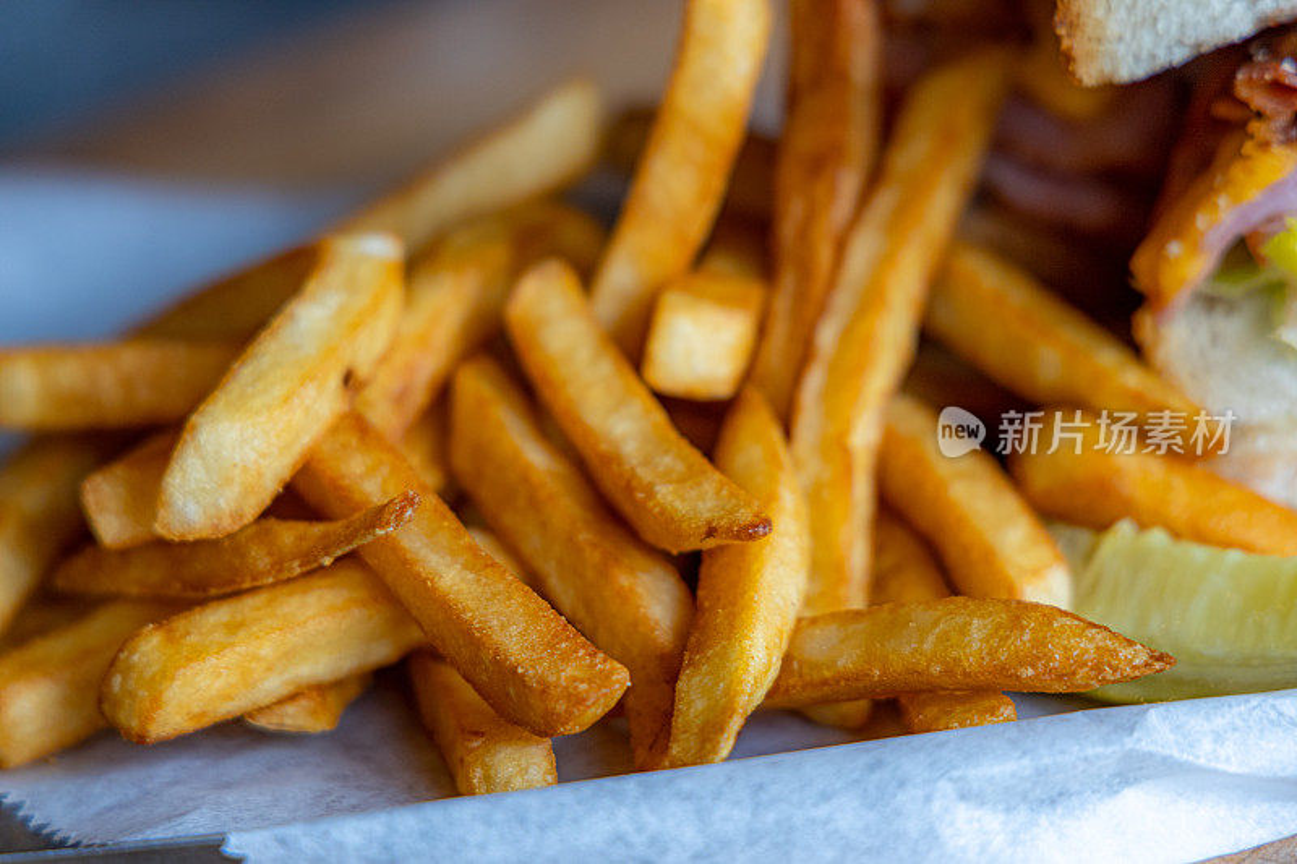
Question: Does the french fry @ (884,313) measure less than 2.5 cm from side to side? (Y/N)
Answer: Y

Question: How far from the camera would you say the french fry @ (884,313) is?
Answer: 25.7 cm

